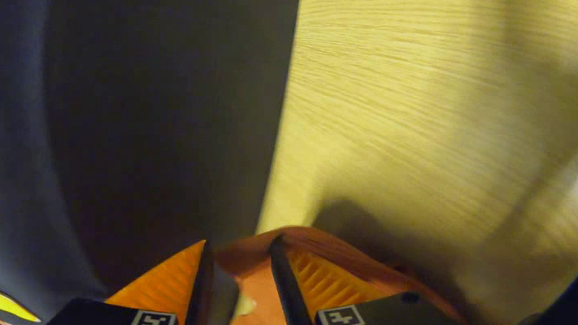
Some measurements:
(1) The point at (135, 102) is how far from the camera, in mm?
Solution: Depth: 146 millimeters.
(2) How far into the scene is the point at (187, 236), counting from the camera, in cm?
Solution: Looks like 23.8 centimeters.
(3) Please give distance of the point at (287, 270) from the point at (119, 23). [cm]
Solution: Just about 18.3 centimeters.
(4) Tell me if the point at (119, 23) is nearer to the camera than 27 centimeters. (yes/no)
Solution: Yes.
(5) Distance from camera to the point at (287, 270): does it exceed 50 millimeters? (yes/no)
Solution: Yes.
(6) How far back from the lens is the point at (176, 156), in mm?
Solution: The depth is 186 millimeters.
